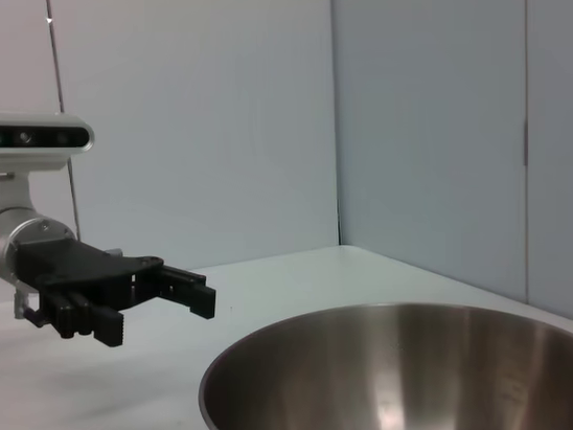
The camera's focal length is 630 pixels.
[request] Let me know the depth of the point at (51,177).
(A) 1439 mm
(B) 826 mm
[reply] B
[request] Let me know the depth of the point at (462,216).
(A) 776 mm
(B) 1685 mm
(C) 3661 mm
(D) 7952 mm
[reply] A
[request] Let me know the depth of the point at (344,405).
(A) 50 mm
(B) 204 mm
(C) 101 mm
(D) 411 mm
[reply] D
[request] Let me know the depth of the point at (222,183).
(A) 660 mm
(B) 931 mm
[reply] B
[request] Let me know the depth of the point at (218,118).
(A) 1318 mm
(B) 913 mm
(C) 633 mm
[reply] B
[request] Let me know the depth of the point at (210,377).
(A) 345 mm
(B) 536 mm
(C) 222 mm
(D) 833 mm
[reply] A
